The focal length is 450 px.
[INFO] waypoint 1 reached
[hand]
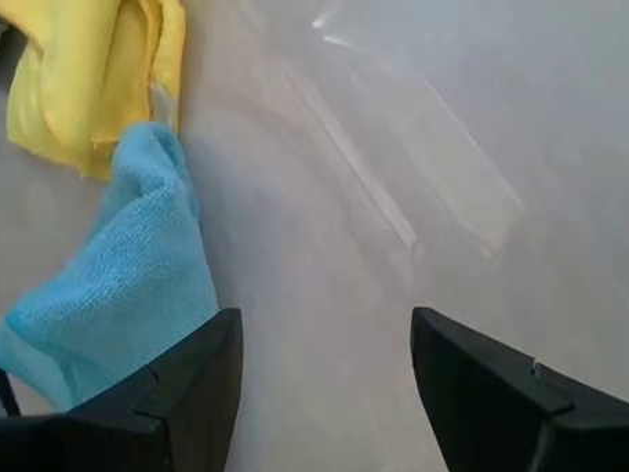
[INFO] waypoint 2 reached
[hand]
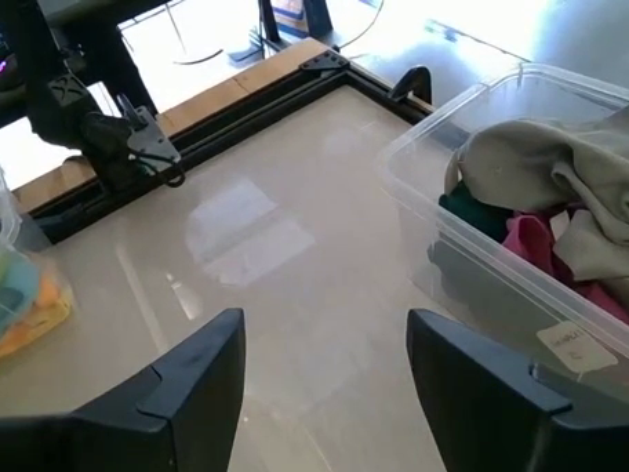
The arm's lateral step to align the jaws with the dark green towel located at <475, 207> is 13.5 centimeters to the right.
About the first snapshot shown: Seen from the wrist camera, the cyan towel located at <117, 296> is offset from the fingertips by 8.2 centimeters to the left.
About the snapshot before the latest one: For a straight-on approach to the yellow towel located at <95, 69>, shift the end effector 11.4 centimeters to the left and 6.3 centimeters up.
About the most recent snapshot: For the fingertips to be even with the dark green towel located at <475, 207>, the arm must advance 24.6 centimeters.
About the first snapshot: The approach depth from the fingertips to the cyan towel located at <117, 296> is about 7.0 centimeters.
